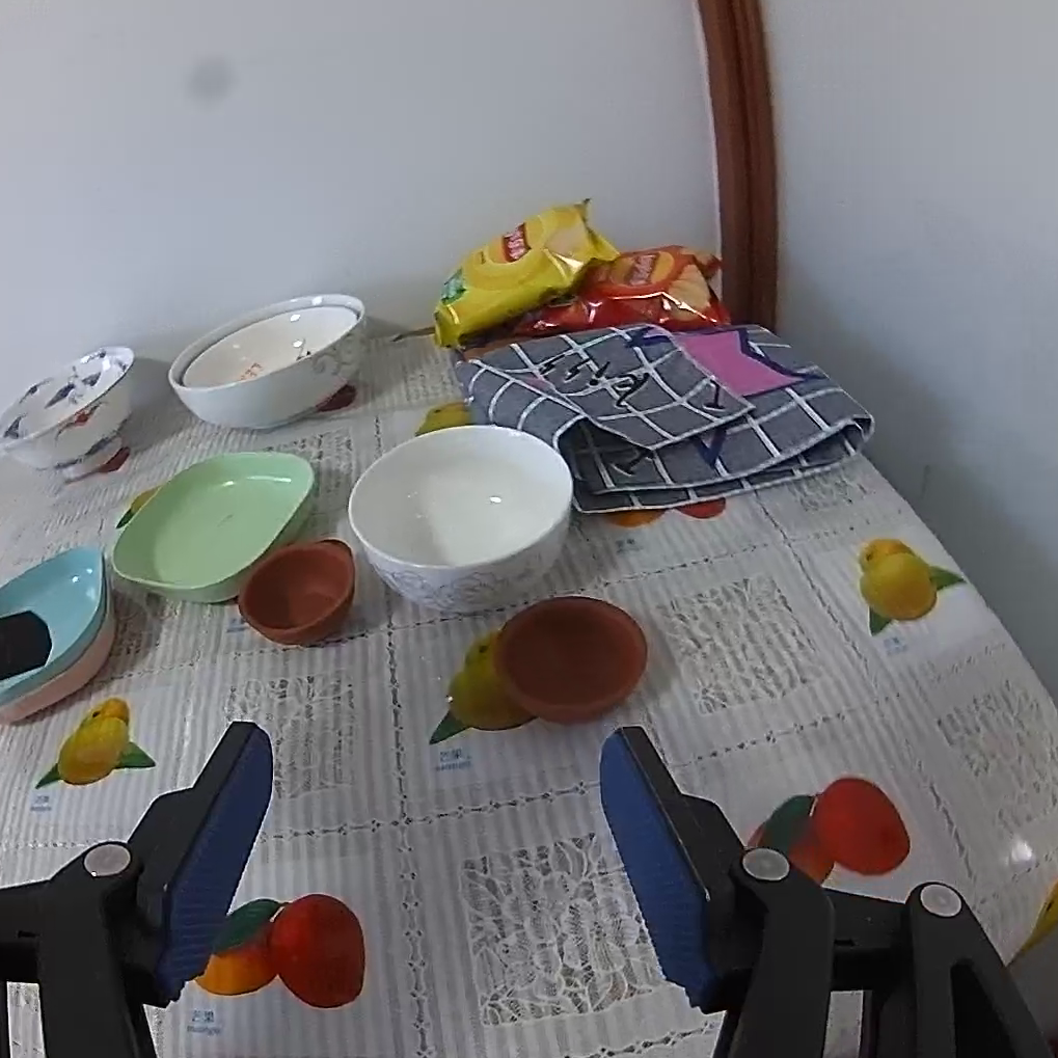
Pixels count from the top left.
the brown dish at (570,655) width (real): 72 mm.
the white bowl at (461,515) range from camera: 391 mm.
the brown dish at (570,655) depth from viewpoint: 303 mm.
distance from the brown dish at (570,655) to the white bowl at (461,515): 125 mm.
